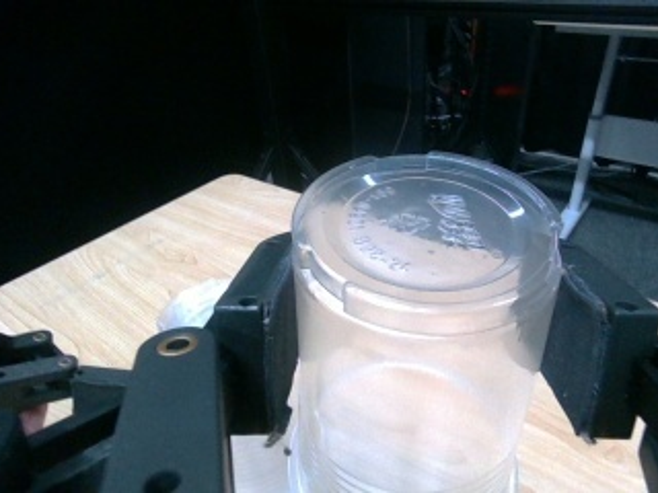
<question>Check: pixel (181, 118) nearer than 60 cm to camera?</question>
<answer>no</answer>
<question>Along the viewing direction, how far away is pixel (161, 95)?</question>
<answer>roughly 124.7 cm</answer>
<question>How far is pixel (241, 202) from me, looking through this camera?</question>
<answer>roughly 66.3 cm</answer>
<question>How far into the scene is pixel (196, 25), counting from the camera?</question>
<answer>roughly 126.3 cm</answer>
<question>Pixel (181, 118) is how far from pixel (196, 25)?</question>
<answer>roughly 25.4 cm</answer>
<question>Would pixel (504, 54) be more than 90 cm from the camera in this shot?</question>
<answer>yes</answer>
